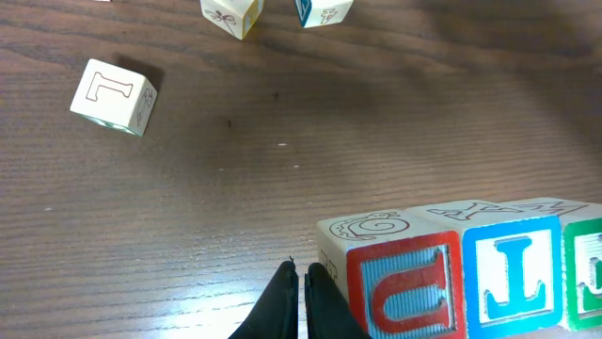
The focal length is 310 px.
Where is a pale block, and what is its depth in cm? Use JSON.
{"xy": [116, 94], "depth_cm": 16.3}
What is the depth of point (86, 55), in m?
0.188
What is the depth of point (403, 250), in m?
0.085
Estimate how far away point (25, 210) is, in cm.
17.4
